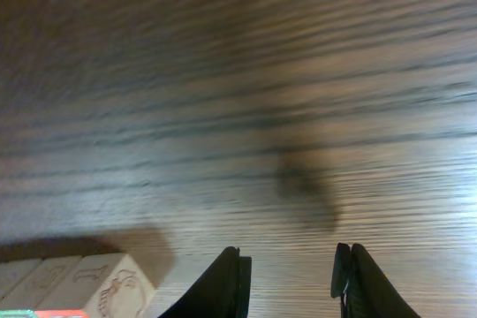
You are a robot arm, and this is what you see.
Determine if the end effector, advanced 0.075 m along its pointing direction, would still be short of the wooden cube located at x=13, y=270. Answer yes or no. no
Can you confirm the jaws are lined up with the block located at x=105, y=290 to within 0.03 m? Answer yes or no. no
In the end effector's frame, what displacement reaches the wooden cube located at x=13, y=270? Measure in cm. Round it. left by 15 cm / down by 5 cm / forward by 5 cm
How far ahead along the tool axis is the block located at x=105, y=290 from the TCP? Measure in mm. 20 mm
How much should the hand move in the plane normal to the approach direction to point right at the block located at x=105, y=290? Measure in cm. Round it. left by 8 cm / down by 4 cm
